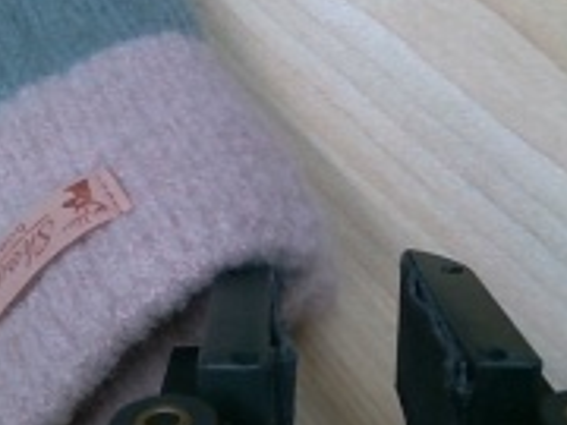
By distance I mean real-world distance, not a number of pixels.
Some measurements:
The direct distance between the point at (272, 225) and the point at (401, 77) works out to 72 mm.
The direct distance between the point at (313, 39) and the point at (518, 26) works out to 45 mm.
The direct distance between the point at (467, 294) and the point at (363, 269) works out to 52 mm.
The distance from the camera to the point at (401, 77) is 151 mm.
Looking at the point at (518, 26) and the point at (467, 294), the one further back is the point at (518, 26).
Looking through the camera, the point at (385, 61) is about 152 mm away.
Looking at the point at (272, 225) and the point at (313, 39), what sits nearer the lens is the point at (272, 225).
